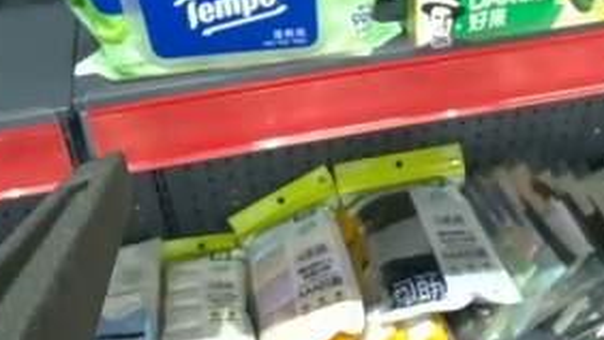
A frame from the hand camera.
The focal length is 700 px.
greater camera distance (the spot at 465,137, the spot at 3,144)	the spot at 465,137
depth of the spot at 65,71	45.1 centimetres
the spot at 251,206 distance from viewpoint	86.0 centimetres
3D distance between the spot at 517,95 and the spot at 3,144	32.5 centimetres
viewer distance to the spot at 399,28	44.7 centimetres
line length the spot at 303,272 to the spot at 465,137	28.9 centimetres
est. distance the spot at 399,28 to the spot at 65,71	21.1 centimetres
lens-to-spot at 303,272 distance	78.1 centimetres
